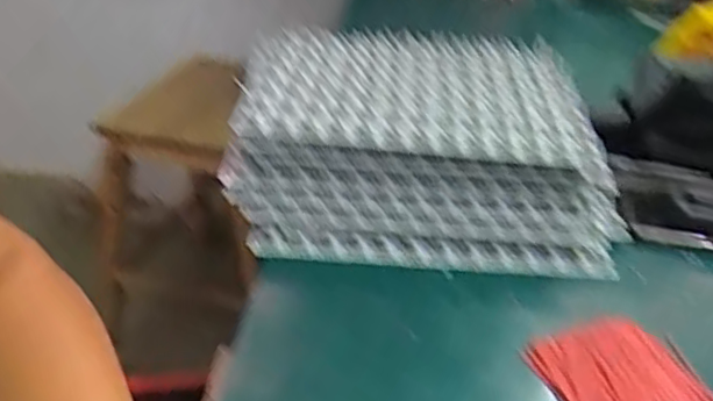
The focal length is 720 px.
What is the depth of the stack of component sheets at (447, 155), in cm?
68.0
